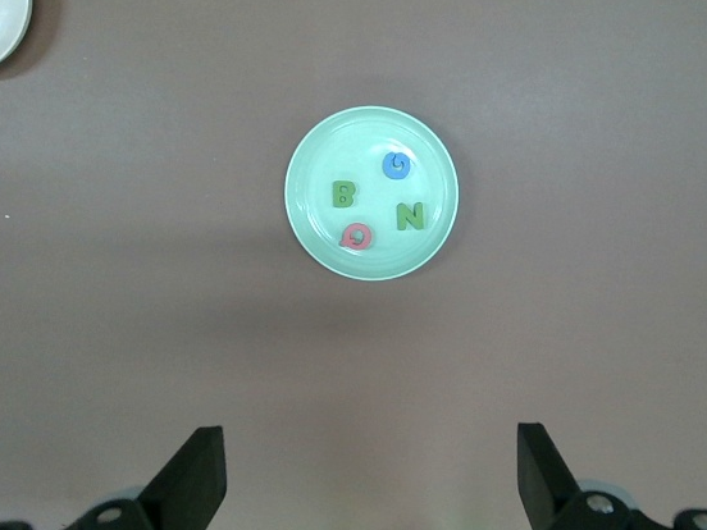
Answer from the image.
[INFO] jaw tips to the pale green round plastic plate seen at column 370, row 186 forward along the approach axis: 435 mm
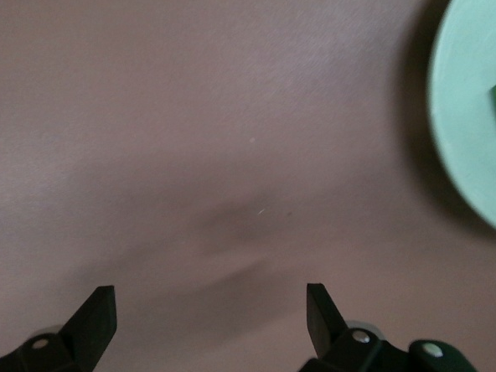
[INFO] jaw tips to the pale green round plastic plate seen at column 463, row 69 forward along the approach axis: 40 mm
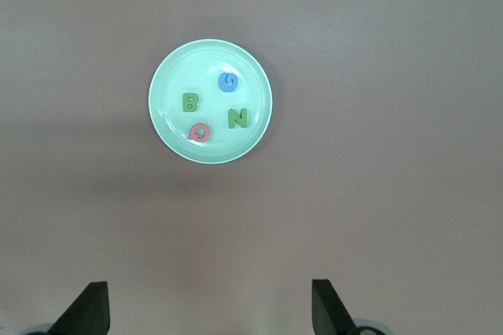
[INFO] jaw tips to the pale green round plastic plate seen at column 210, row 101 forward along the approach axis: 425 mm
